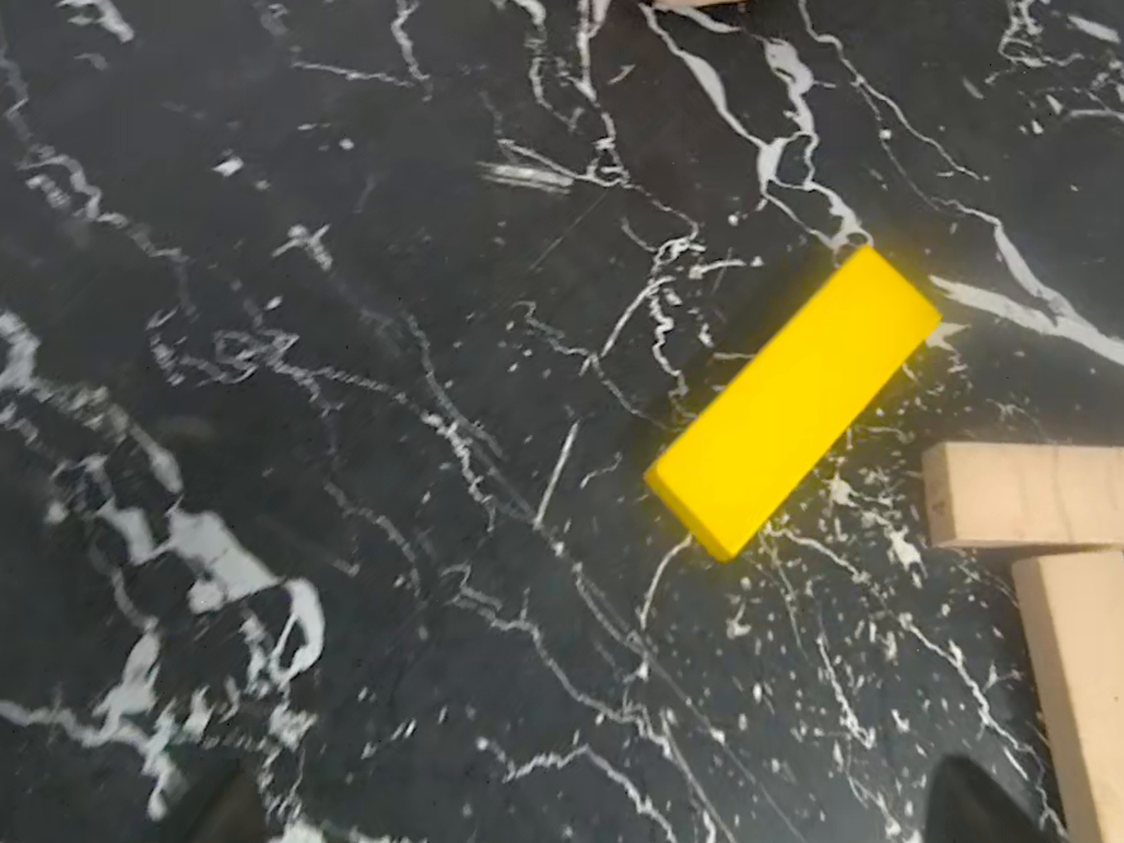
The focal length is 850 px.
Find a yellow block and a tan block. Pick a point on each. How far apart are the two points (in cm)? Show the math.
Yellow block: pixel (757, 441), depth ~ 22.4 cm
Tan block: pixel (1111, 736), depth ~ 21.1 cm
Offset across the image ~ 10.9 cm
Depth offset = 22.4 - 21.1 = 1.3 cm
Total distance = sqrt(offset across the image**2 + depth offset**2) = sqrt(10.9**2 + 1.3**2) = 11.0 cm
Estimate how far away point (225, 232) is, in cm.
24.2
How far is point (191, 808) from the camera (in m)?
0.08
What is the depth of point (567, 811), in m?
0.20
